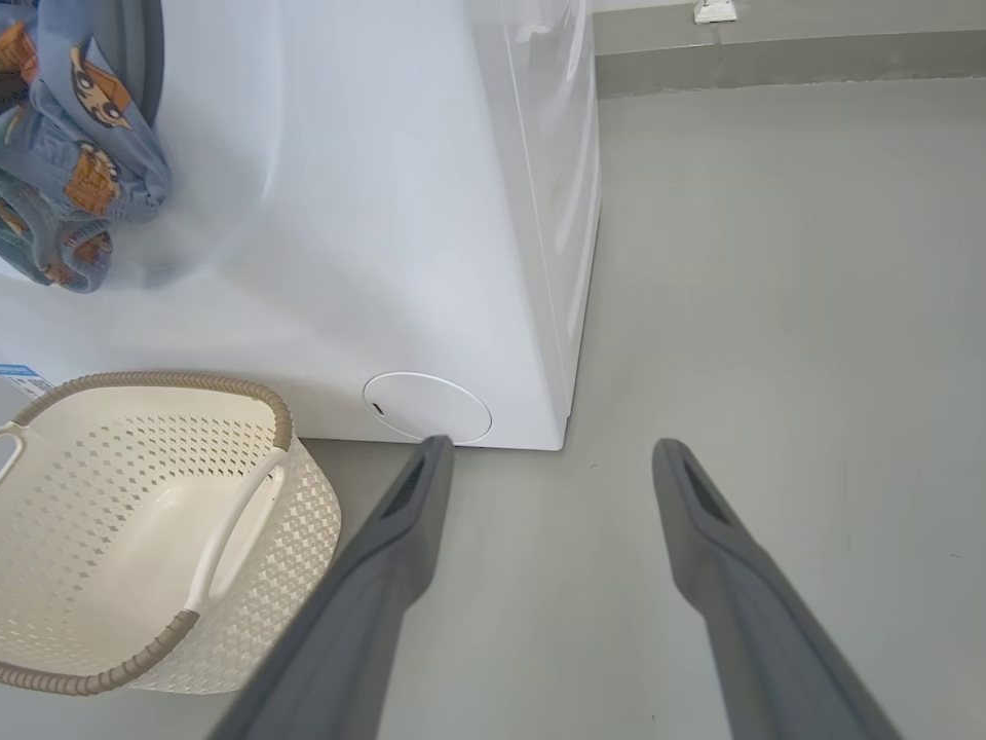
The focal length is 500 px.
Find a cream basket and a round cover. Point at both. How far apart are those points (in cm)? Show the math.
Cream basket: pixel (186, 379), depth ≈ 40.8 cm
Round cover: pixel (428, 408), depth ≈ 40.5 cm
Gap across the image ≈ 20.2 cm
Depth gap = 40.8 - 40.5 = 0.3 cm
Straight-line distance = sqrt(gap across the image^2 + depth gap^2) = sqrt(20.2^2 + 0.3^2) = 20.2 cm
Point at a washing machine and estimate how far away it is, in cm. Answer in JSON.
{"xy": [374, 205], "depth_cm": 26.0}
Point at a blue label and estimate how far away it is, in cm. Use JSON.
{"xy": [19, 376], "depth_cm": 48.5}
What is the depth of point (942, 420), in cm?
41.6
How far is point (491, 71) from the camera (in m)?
0.214
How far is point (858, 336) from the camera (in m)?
0.486
